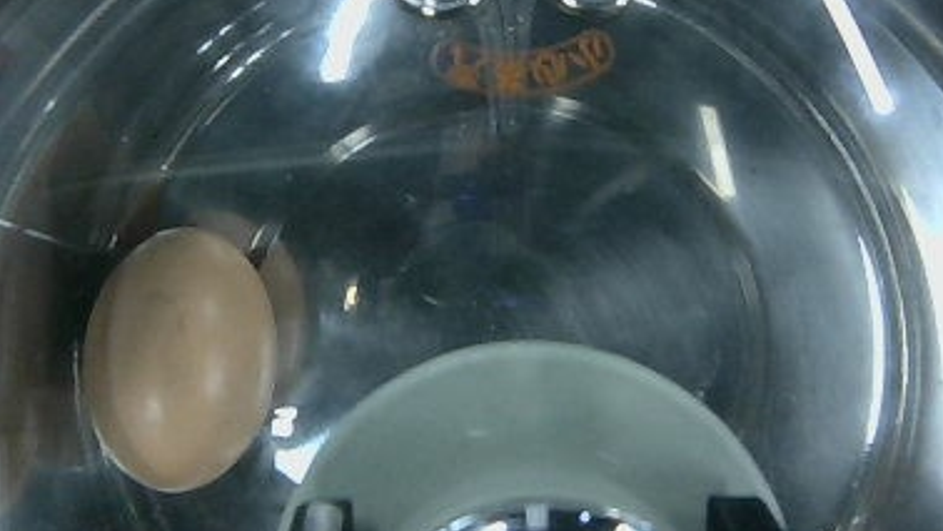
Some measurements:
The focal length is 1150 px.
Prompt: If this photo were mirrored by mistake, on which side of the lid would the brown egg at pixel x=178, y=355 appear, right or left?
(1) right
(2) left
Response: 1

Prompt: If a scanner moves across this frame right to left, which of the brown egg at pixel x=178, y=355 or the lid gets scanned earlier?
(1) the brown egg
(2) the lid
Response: 2

